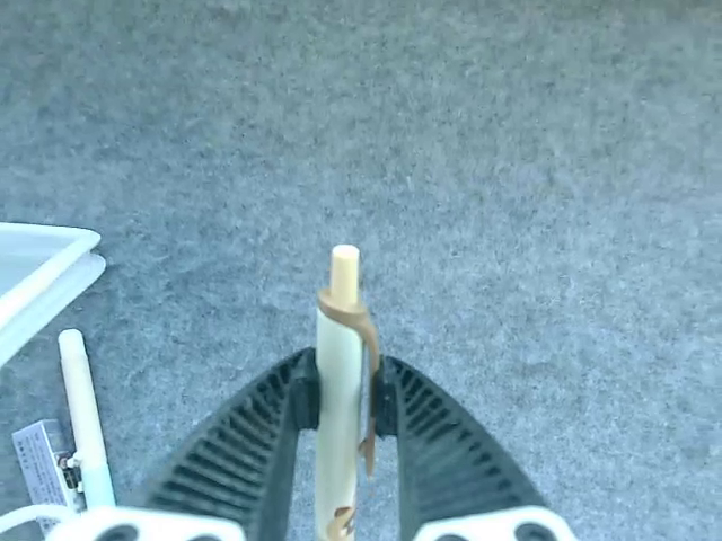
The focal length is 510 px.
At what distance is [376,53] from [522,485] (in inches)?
11.08

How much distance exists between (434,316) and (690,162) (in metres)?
0.170

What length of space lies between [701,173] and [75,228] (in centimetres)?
35.3

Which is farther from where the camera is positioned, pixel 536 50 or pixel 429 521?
pixel 536 50

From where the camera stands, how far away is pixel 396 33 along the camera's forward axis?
313 mm

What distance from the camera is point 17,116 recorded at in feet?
1.009

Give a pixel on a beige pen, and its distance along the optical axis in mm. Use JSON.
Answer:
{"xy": [341, 300], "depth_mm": 119}

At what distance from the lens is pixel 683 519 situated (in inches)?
9.67

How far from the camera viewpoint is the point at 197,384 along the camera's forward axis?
0.265 metres

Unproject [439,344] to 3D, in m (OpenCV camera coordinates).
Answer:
(0.034, 0.038, 0.266)

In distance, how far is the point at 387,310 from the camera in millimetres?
271

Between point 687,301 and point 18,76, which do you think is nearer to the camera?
point 687,301

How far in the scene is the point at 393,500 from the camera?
24.9 cm

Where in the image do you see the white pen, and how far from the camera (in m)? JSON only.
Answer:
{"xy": [85, 418], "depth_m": 0.255}

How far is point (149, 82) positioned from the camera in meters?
0.309

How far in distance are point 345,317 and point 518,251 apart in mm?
182

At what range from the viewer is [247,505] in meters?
0.082

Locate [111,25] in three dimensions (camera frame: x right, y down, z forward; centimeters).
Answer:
(-16.5, -15.5, 32.1)

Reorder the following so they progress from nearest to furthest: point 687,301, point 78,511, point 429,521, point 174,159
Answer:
point 429,521 < point 78,511 < point 687,301 < point 174,159
